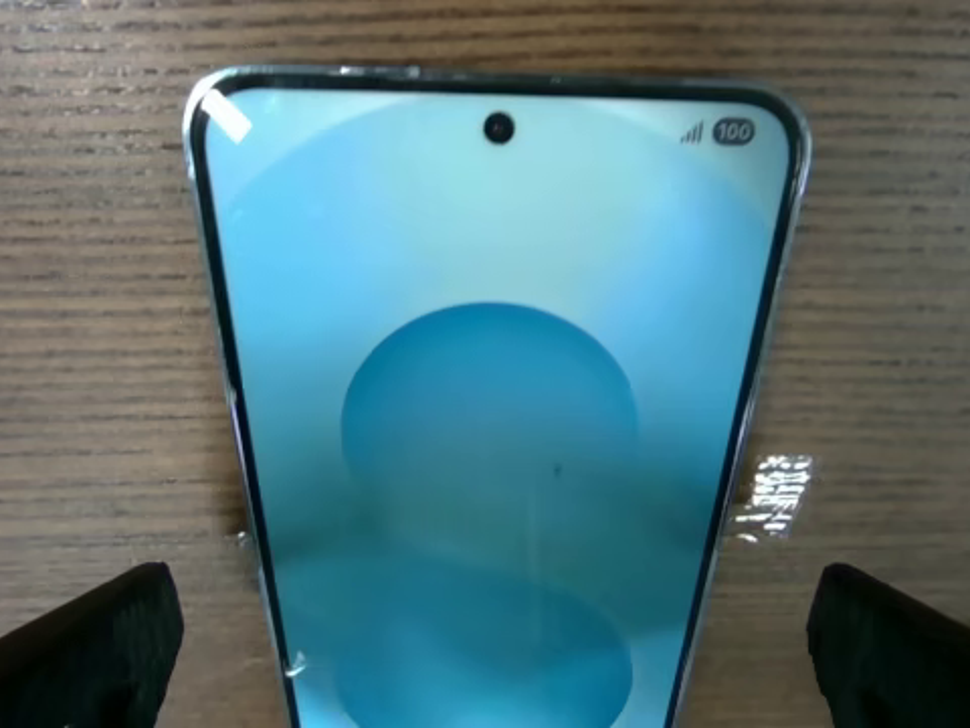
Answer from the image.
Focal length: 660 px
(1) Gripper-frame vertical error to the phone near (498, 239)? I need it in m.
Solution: up: 0.051 metres
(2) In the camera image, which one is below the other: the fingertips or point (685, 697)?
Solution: point (685, 697)
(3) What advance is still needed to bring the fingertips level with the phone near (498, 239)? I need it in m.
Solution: 0.006 metres
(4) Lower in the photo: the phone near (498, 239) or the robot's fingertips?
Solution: the robot's fingertips
